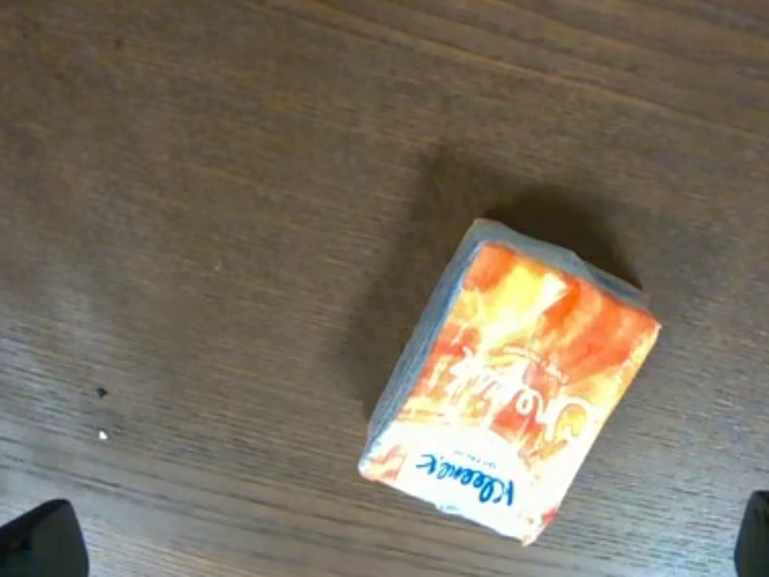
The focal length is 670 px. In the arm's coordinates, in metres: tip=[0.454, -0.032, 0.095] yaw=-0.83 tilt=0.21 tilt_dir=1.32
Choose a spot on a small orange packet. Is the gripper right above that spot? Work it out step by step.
Small orange packet: pixel (529, 347)
Where the gripper would land: (448, 351)
Offset right in the picture ≈ 0.020 m
Offset up in the picture ≈ 0.002 m
Picture right, in the arm's axes = (cos(yaw), sin(yaw)) = (cos(-0.83), sin(-0.83)) = (0.675, -0.738)
Picture up, in the arm's axes = (-sin(yaw), cos(yaw)) = (0.738, 0.675)
Move = offset right × picture right + offset up × picture up = 0.020 × (0.675, -0.738) + 0.002 × (0.738, 0.675) = (0.015, -0.013) m
New position = tip + move = (0.454, -0.032) + (0.015, -0.013) = (0.469, -0.045) m
Distance to move = √(0.015² + (-0.013)²) = 0.01985 m
Lined up (within 0.02 m)? 0.01985 < 0.02, so yes
